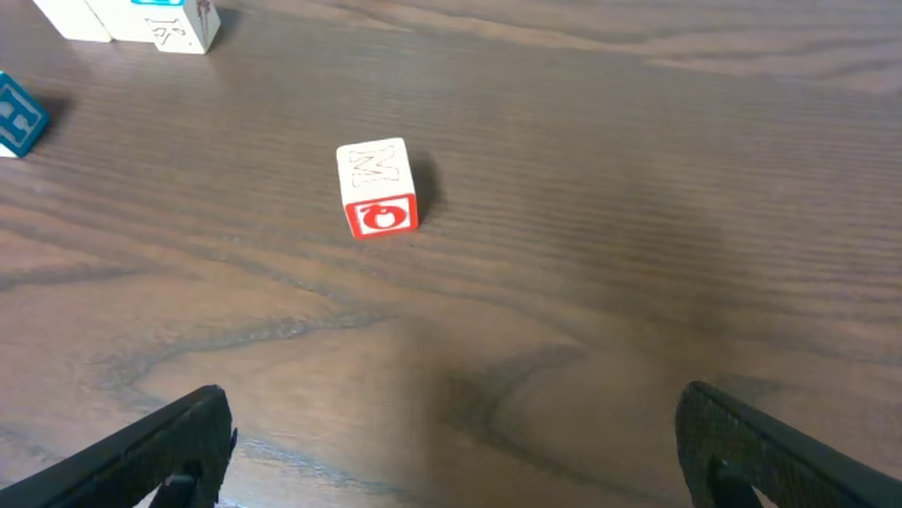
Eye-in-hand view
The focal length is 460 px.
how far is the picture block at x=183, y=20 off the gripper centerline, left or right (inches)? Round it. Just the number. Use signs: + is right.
-6

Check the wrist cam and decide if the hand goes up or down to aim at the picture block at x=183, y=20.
up

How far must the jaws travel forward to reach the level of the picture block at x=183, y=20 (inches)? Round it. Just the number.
8

